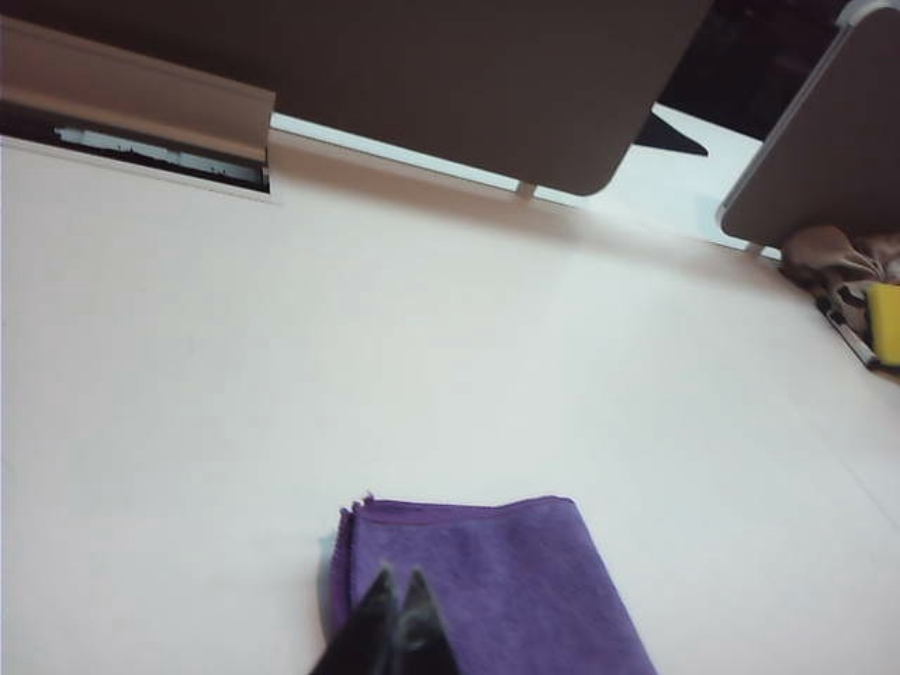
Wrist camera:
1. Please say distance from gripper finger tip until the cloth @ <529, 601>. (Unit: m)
0.262 m
